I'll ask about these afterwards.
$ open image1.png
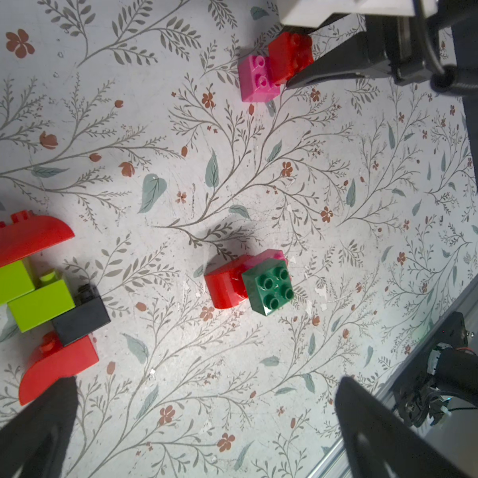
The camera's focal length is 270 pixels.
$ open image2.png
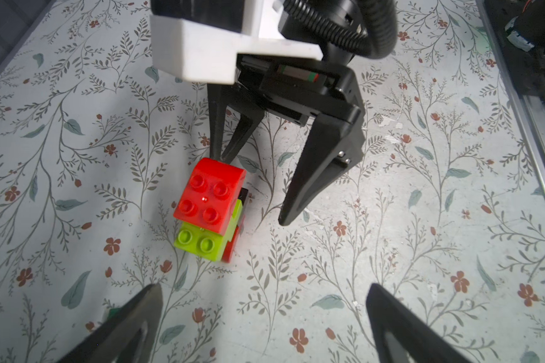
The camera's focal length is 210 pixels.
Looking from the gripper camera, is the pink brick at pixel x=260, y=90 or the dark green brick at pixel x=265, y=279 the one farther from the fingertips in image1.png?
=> The pink brick
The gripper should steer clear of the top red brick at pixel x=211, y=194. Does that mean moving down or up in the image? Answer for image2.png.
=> Down
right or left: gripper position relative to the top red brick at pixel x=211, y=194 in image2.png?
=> Right
